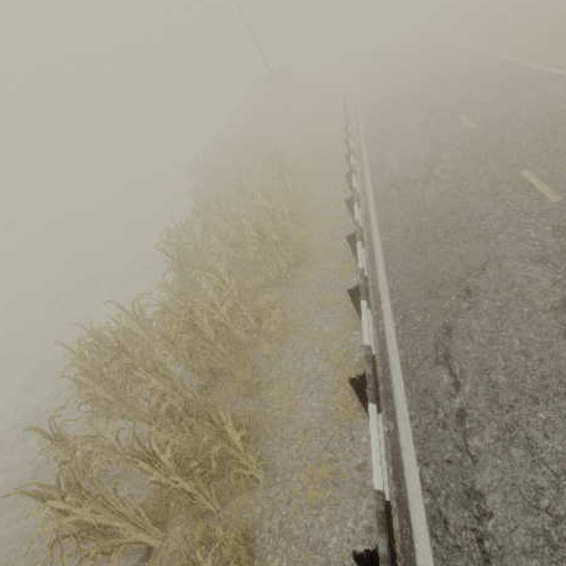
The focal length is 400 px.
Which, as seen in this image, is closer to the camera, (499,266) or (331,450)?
(331,450)

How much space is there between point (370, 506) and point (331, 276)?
5224mm

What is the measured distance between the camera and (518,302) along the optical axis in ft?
19.5

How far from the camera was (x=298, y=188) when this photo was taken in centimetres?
1462

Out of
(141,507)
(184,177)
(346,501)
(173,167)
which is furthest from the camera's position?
(173,167)

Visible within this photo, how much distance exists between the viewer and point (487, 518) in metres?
4.12

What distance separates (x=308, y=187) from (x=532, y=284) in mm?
10570

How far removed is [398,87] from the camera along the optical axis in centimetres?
2171

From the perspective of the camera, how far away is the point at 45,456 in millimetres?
9492

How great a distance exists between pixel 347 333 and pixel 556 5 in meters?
25.4

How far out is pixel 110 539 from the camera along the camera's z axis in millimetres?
6284

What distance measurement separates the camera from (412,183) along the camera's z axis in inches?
431

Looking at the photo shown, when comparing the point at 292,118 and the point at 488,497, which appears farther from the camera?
the point at 292,118

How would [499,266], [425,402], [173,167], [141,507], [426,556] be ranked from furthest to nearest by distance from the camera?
[173,167]
[499,266]
[141,507]
[425,402]
[426,556]

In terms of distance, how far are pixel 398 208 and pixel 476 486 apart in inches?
285

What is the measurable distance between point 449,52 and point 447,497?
27272mm

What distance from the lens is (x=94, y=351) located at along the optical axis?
30.6 ft

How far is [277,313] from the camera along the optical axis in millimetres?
8259

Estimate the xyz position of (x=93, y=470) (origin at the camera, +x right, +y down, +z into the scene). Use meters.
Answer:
(-2.68, 2.62, 6.01)

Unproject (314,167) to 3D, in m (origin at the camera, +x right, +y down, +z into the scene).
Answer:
(1.44, -5.22, 17.24)
